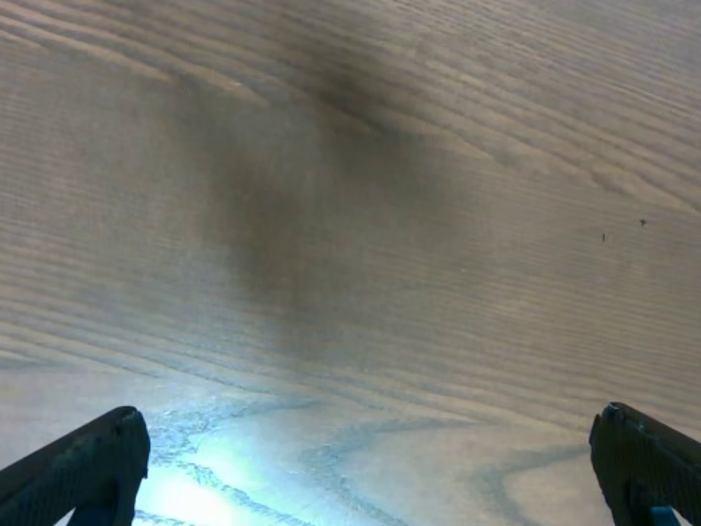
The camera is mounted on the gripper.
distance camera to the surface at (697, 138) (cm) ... 36.9
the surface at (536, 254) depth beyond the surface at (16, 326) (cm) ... 6.1
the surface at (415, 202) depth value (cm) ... 32.1
